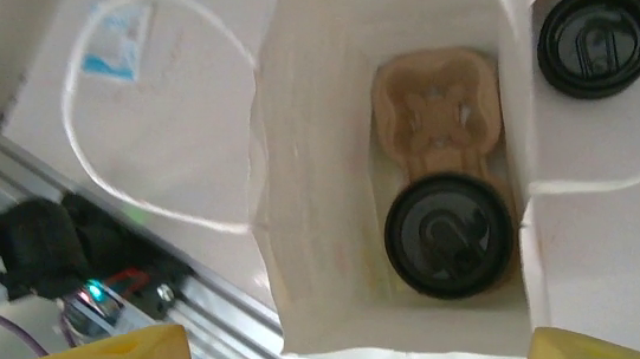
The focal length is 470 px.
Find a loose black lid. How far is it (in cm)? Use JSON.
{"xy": [599, 39], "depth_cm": 39.2}
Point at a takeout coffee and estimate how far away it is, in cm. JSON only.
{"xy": [450, 234], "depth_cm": 31.2}
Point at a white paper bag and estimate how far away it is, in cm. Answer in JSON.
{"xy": [320, 136], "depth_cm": 30.4}
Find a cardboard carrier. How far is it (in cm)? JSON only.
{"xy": [438, 112], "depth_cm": 44.4}
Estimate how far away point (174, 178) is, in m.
0.532
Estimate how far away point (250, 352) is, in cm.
48.5
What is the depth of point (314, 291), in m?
0.255
